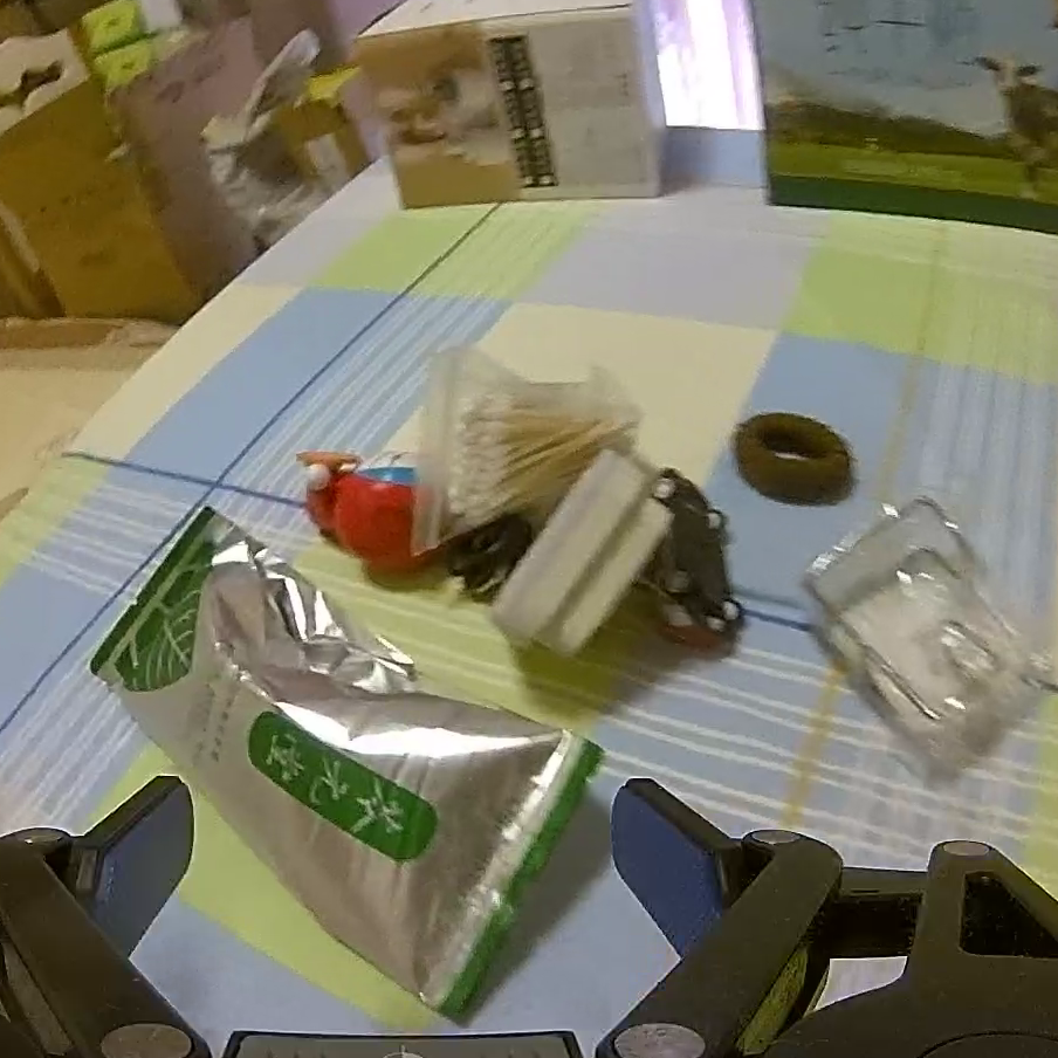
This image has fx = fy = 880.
Now determine: the white box or the red toy, which is farther from the camera? Answer: The red toy
The white box — real length? Answer: 0.066 m
What's the depth of the silver-and-green foil pouch in this frame? Answer: 0.238 m
The white box width? Answer: 0.032 m
Give an estimate of the distance between the white box at (586, 551) and the silver-and-green foil pouch at (358, 758). Answer: 0.087 m
